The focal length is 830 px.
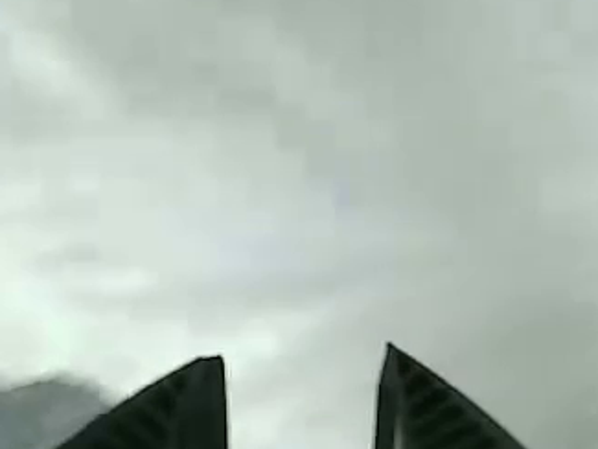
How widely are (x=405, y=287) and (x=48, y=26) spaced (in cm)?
11.0

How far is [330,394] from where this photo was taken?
0.228 meters

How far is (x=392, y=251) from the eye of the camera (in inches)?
8.46

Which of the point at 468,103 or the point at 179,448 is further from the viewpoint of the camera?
the point at 468,103

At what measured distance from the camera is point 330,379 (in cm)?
22.7

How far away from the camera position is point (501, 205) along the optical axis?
0.210 metres

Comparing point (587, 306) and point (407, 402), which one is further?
point (587, 306)

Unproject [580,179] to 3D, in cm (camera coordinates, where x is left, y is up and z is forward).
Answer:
(-6.9, 1.1, 20.8)

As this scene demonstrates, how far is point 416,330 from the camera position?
222mm

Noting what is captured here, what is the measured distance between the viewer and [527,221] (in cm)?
21.2

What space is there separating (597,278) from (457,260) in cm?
3.6

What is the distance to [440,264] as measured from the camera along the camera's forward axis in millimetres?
216

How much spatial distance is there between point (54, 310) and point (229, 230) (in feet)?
0.172

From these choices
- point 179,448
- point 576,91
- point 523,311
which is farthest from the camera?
point 523,311

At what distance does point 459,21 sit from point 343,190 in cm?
4.9

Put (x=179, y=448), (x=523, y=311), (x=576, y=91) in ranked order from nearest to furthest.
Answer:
(x=179, y=448)
(x=576, y=91)
(x=523, y=311)

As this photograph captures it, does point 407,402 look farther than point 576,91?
No

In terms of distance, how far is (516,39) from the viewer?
7.70 inches

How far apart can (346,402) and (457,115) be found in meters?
0.084

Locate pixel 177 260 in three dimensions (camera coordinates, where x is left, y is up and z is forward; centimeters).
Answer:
(3.2, -0.9, 21.6)

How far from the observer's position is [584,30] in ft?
0.640

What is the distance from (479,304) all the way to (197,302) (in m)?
0.074

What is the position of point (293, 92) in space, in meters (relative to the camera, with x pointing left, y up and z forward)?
(0.001, 0.032, 0.200)
